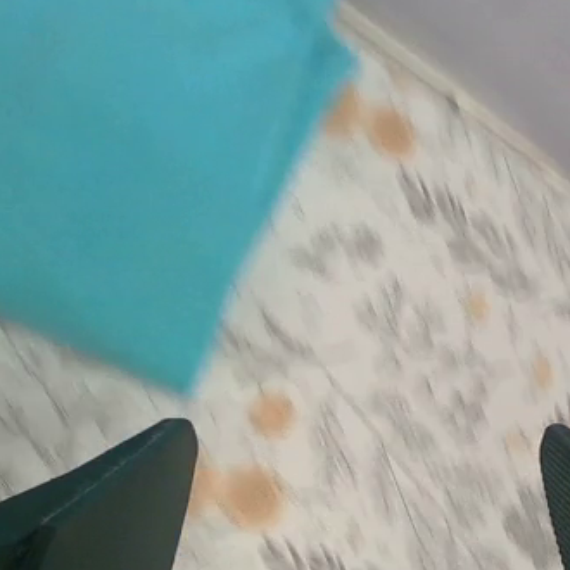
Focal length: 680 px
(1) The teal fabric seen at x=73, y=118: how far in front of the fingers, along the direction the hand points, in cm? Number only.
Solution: 17.5
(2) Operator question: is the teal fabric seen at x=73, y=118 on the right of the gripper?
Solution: No.
